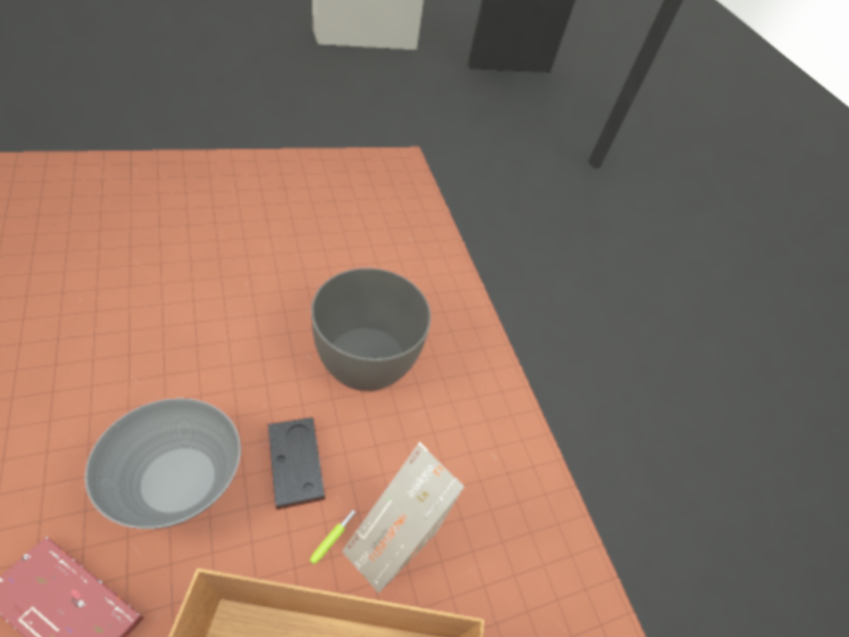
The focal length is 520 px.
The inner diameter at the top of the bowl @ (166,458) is 11.2 centimeters.
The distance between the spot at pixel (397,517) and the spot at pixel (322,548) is 8.2 centimeters.
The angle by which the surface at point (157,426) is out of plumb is 31°.
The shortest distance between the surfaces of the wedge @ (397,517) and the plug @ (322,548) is 1.0 centimeters.
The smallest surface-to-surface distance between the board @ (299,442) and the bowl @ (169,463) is 3.6 centimeters.
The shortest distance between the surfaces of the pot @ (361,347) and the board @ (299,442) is 4.5 centimeters.
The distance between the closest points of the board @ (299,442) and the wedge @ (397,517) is 4.7 centimeters.
